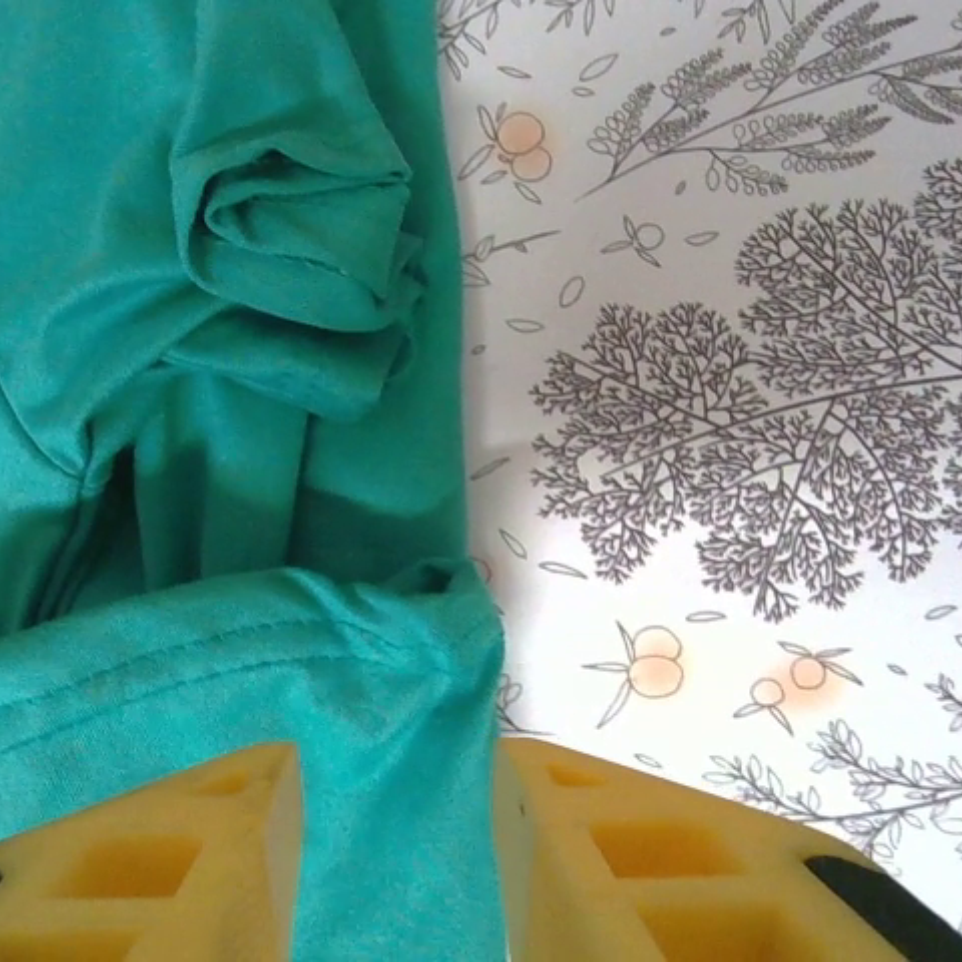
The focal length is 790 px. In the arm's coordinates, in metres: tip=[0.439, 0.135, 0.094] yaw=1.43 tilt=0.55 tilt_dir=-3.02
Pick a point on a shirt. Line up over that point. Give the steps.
Shirt: at (401, 624)
Where the gripper would land: (437, 695)
Offset right in the image ≈ -0.006 m
Offset up in the image ≈ 0.013 m
Image right, in the arm's axes = (cos(yaw), sin(yaw)) = (cos(1.43), sin(1.43)) = (0.140, 0.990)
Image up, in the arm's axes = (-sin(yaw), cos(yaw)) = (-0.990, 0.140)
Move = offset right * image right + offset up * image up = -0.006 * (0.140, 0.990) + 0.013 * (-0.990, 0.140) = (-0.014, -0.004) m
Target = tip + move = (0.439, 0.135) + (-0.014, -0.004) = (0.425, 0.131) m
Length of the move = sqrt((-0.014)^2 + (-0.004)^2) = 0.015 m
Already lined up (within 0.02 m)? 0.015 < 0.02, so yes
